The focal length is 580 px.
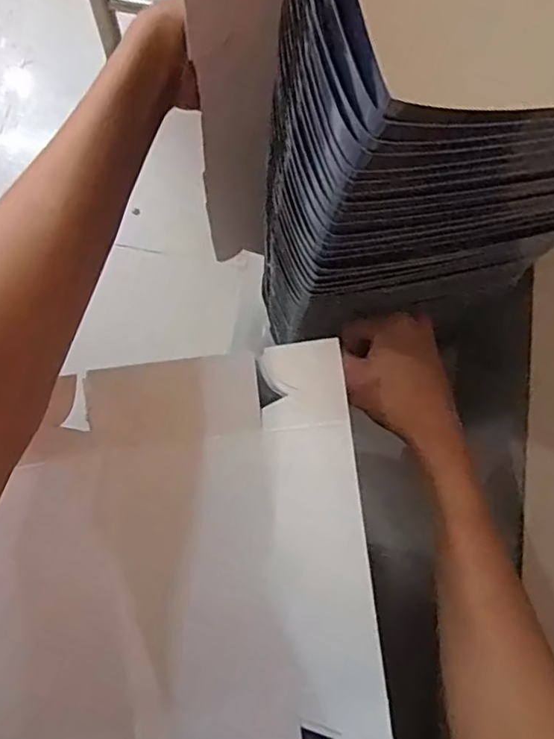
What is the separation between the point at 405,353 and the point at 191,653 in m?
0.250

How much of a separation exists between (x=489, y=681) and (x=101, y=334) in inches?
27.20

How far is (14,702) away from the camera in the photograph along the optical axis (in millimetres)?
352

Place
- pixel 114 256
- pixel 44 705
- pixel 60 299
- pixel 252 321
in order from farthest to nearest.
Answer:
pixel 114 256
pixel 252 321
pixel 44 705
pixel 60 299

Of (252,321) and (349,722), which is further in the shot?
(252,321)

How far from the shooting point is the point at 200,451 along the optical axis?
0.389 metres

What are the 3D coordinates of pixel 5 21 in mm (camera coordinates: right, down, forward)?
(-579, -740, 1210)

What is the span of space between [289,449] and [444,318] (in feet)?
0.666

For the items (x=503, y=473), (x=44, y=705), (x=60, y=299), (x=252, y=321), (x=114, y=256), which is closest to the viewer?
(x=60, y=299)

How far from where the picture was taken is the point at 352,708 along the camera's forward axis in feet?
1.241

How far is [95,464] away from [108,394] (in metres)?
0.046

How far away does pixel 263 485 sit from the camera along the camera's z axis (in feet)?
1.286

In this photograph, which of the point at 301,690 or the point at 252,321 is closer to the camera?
the point at 301,690

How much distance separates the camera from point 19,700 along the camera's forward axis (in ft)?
1.162

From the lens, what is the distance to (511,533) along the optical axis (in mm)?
453

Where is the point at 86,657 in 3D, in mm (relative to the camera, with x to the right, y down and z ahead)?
(-123, 185, 373)

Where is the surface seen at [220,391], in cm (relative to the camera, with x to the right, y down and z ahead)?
(-3.8, 1.5, 38.3)

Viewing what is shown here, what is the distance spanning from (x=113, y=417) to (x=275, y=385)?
0.107m

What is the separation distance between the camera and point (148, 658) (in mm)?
384

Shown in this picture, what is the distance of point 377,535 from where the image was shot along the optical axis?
2.032 ft

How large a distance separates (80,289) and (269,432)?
0.505ft

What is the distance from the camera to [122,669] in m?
0.380

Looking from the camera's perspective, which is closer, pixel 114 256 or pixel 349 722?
pixel 349 722
